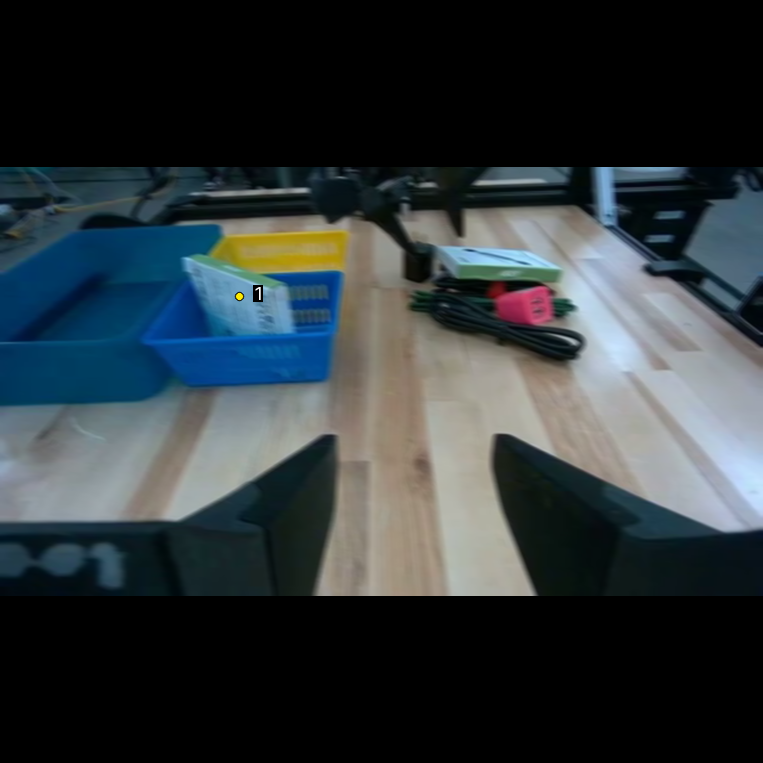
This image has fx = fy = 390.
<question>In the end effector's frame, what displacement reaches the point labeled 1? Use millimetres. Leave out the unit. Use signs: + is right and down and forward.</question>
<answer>(-131, -16, 227)</answer>
